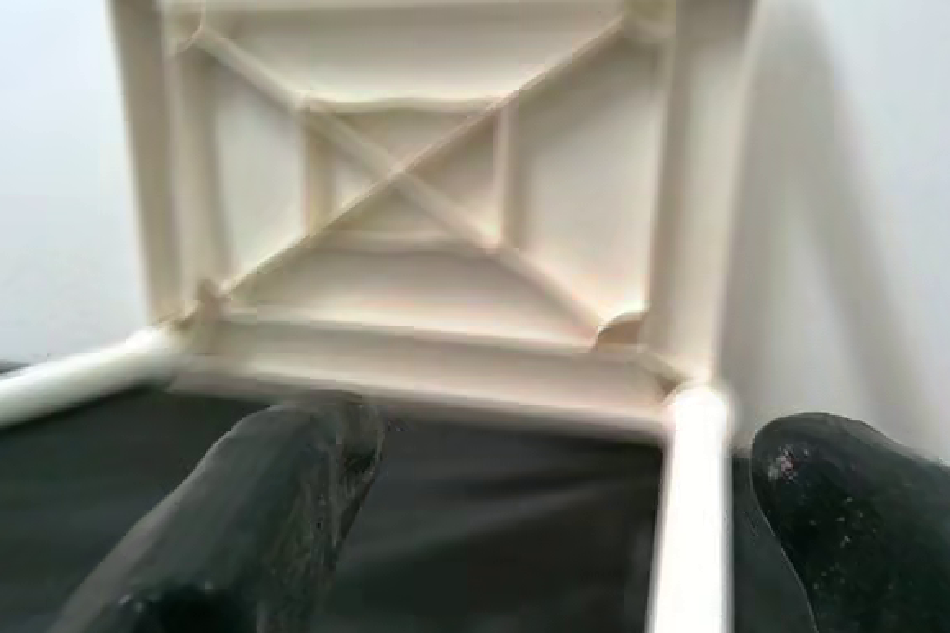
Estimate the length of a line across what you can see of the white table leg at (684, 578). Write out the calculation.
Actual size ≈ 2.9 cm
Edge pixels: (652, 578), (731, 578)
Size in the image = 731 − 652 = 79 px
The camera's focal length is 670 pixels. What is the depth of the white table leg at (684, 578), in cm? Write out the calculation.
Distance = focal length × actual size / size in the image = 670 × 2.9 / 79 = 24.6 cm
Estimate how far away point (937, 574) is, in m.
0.06
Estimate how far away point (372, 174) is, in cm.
48.5
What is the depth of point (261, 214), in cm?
52.6
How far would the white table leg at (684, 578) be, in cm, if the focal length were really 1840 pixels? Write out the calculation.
Distance = focal length × actual size / size in the image = 1840 × 2.9 / 79 = 67.5 cm
